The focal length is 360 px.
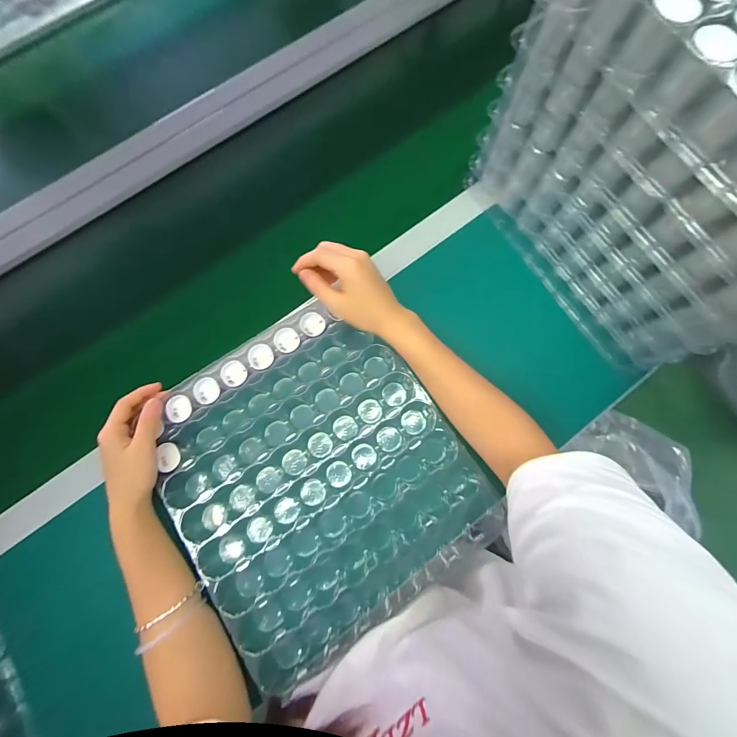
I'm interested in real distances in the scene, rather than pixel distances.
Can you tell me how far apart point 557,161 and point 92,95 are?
1.030 meters

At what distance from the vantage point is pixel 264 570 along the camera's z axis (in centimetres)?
39.3

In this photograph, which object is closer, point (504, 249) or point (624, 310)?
point (624, 310)

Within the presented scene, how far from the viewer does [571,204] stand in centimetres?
38.4

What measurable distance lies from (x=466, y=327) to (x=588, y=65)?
32.7 centimetres

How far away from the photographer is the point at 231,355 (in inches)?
16.45

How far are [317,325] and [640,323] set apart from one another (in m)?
0.359

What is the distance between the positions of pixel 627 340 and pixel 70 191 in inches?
31.07

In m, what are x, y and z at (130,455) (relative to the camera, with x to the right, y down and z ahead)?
(-0.245, 0.089, 0.365)

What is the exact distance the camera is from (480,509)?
404 mm

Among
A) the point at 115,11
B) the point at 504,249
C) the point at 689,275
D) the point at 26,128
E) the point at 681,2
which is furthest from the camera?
the point at 26,128

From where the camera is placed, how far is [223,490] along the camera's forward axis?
1.326 feet

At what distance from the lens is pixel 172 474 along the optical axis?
38.3 centimetres

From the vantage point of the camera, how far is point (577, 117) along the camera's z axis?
32.8 centimetres

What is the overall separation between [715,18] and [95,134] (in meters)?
1.186

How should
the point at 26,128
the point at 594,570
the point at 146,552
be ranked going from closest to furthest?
the point at 594,570, the point at 146,552, the point at 26,128

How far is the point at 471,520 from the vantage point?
0.405m

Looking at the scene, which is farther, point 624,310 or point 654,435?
point 654,435

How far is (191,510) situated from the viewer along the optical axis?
1.282ft

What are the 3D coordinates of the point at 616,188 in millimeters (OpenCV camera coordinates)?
(232, -168, 333)

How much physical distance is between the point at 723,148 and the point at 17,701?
81.3cm

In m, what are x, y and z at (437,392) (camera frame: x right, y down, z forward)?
(0.076, 0.027, 0.393)

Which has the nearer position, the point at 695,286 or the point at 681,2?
the point at 681,2
